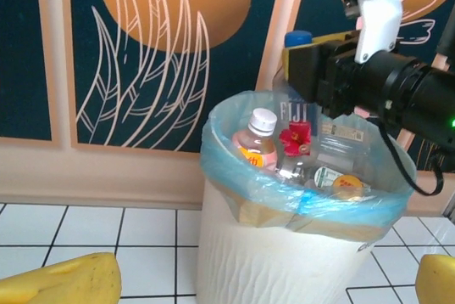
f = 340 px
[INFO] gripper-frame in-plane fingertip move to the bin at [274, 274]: right: 0.01 m, then down: 0.22 m
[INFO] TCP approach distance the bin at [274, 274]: 0.20 m
